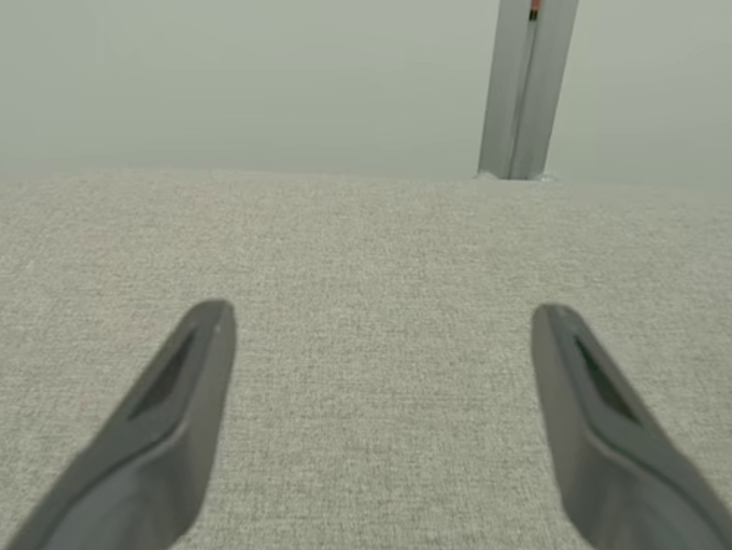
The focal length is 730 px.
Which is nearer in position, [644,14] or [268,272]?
[268,272]

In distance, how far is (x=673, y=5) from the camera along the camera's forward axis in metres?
0.707

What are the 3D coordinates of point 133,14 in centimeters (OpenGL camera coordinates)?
(-22.5, 25.2, -69.0)

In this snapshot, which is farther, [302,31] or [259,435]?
[302,31]

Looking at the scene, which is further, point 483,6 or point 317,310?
point 483,6

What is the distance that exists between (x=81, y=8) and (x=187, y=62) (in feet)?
0.359

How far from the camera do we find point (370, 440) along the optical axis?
255 mm

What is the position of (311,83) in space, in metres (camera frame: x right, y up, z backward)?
(-0.056, 0.196, -0.733)

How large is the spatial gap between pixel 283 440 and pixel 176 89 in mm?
560

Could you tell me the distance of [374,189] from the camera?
44.7 centimetres

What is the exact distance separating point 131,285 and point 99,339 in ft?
0.139

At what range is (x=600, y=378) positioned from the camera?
0.090 m

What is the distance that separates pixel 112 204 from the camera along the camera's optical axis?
412mm

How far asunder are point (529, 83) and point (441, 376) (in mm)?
538

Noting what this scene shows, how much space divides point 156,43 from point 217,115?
9.0cm

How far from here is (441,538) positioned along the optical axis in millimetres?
223

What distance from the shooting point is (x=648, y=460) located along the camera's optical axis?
0.078 meters

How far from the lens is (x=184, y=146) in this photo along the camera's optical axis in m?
0.759

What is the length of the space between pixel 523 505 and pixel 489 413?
0.042 m

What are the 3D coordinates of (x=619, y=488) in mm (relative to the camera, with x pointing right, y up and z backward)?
(28, -23, -78)

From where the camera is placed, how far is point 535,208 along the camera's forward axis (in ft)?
1.416

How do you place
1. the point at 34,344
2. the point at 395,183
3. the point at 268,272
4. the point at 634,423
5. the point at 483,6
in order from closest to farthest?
the point at 634,423 < the point at 34,344 < the point at 268,272 < the point at 395,183 < the point at 483,6

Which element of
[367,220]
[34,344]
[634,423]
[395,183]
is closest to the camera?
[634,423]
